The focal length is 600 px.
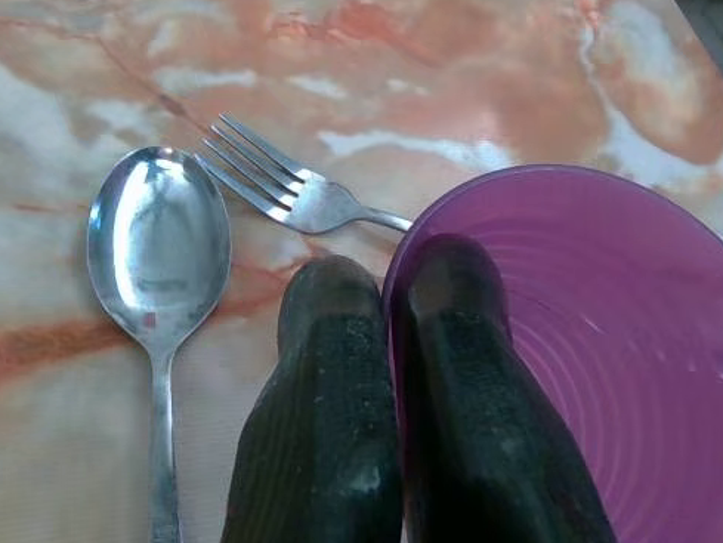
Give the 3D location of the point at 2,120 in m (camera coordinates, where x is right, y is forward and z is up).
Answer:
(-0.123, 0.196, 0.052)

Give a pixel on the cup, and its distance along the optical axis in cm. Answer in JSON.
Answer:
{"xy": [633, 386], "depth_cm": 13.4}

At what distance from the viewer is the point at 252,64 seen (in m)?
0.228

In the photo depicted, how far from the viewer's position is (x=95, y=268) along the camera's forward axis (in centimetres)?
16.7

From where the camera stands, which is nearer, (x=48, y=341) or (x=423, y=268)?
(x=423, y=268)

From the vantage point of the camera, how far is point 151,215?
16.8cm

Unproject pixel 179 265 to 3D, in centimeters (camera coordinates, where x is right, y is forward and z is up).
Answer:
(-5.2, 16.9, 0.2)

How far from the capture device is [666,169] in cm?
24.4

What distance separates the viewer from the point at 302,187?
0.204m

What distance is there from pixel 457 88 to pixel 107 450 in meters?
0.185

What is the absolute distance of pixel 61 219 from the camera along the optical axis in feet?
0.604

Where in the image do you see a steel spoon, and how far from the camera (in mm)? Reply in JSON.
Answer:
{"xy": [158, 246], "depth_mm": 168}

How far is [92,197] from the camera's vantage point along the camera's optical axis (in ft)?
0.622

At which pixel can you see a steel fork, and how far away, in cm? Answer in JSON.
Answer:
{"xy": [284, 184], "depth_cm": 20.2}

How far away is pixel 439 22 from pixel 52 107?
16.4 centimetres

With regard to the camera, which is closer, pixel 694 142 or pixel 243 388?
pixel 243 388

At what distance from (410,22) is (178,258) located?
0.156 meters

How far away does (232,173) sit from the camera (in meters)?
0.200

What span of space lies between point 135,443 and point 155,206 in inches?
2.60

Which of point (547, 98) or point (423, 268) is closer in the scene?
point (423, 268)
